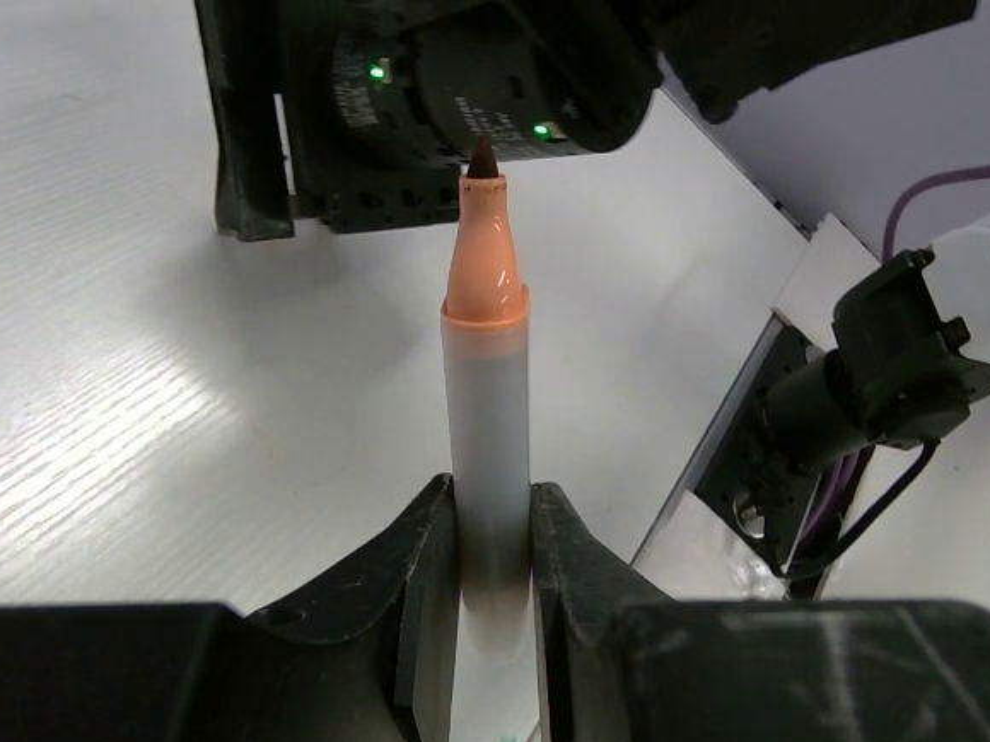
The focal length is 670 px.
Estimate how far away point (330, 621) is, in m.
0.073
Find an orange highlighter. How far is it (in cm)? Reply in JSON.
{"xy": [487, 307], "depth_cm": 10.4}
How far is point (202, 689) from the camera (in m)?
0.032
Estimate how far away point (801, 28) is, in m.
0.152
